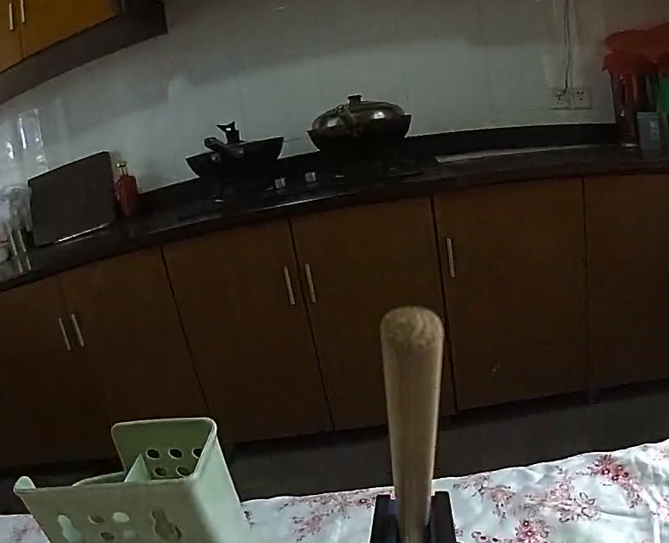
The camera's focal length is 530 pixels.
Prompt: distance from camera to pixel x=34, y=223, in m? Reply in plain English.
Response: The distance between the lens and pixel x=34, y=223 is 1.924 m.

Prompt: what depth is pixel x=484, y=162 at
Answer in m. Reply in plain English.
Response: The estimated depth of pixel x=484, y=162 from the camera is 1.495 m.

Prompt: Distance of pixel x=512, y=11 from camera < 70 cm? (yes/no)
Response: No

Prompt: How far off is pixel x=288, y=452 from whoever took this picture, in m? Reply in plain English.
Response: The camera sees pixel x=288, y=452 at a depth of 1.568 m.

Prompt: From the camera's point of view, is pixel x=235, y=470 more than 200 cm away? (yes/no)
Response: No

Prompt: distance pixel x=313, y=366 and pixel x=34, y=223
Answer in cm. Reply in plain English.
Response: The estimated distance from pixel x=34, y=223 to pixel x=313, y=366 is 135.1 cm.

